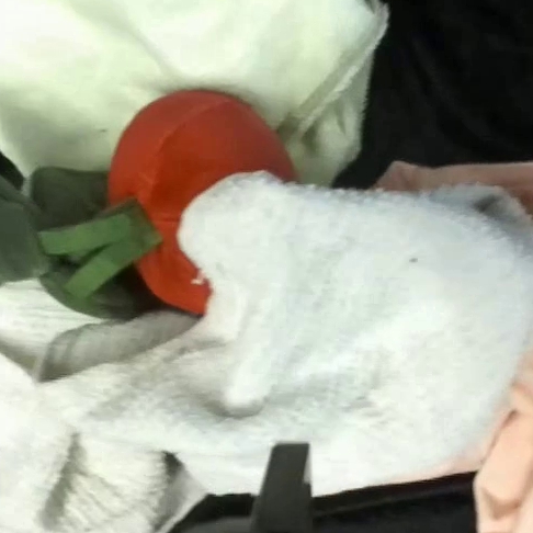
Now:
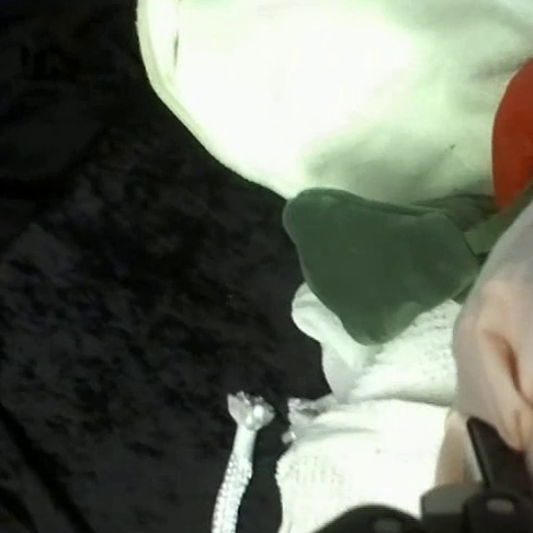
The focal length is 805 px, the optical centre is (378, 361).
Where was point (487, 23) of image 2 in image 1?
[137, 44]
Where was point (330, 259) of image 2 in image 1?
out of view
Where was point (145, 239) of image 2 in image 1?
out of view
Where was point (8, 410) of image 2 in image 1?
out of view
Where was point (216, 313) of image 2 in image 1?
out of view
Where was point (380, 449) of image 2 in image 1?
out of view
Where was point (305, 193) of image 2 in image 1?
out of view
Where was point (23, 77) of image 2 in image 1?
out of view
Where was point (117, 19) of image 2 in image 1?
out of view
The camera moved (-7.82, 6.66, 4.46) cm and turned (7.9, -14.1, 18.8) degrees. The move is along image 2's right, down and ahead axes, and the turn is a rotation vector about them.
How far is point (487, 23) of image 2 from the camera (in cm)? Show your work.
Match in image 1: (137, 44)
Lens distortion: small
With the camera's turn undone = (137, 44) rotated by (-7.9, 14.1, -18.8) degrees = (281, 232)
Parallax in y = 232 − 23 = 209 px
Pixels from centre = 232 − 361 = -129 px
Depth = (focal length × move down − pixels from centre × move ahead) / parallax = (805 × 6.66 − (-129) × 4.46) / 209 = (5361.3 − (-575.34)) / 209 = 5936.64 / 209 = 28.4 cm
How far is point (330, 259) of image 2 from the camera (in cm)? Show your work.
Match in image 1: out of view, so can't triangulate
Estimated depth ≈ 30.5 cm
